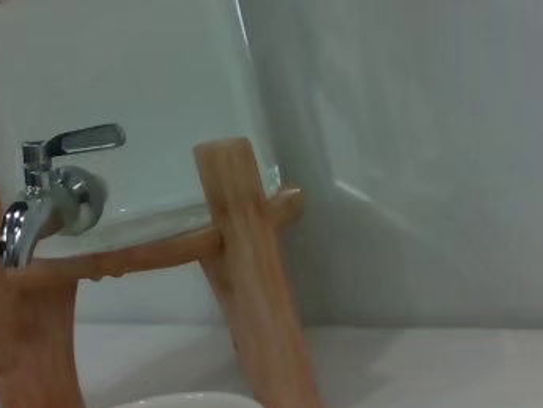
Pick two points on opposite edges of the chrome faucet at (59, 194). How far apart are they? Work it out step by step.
Real size ~ 3.9 cm
Opposite edges: (26, 186), (102, 206)
Size in the image = sqrt((102 - 26)**2 + (206 - 186)**2) = 79 px
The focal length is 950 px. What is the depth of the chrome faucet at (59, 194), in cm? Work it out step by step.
Depth = focal length * real size / size in the image = 950 * 3.9 / 79 = 46.9 cm
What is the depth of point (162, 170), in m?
0.471
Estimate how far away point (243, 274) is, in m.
0.452
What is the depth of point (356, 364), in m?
0.535
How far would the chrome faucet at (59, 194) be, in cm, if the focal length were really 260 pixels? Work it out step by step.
Depth = focal length * real size / size in the image = 260 * 3.9 / 79 = 12.8 cm
